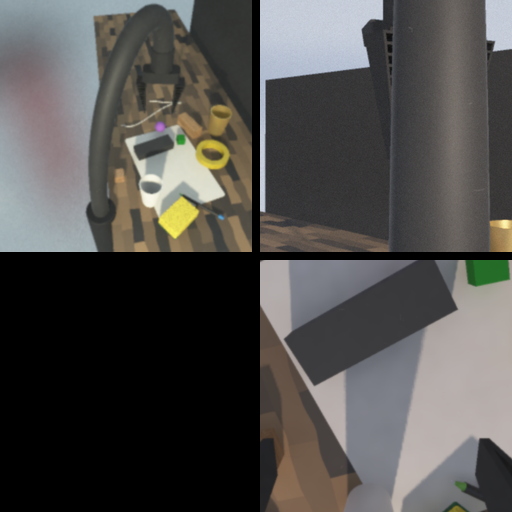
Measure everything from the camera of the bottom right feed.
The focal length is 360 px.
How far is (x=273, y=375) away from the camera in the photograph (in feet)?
1.124

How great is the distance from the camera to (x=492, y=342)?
0.336 m

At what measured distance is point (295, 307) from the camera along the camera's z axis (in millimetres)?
319

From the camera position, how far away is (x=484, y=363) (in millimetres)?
343

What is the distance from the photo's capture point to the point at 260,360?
33.8 centimetres
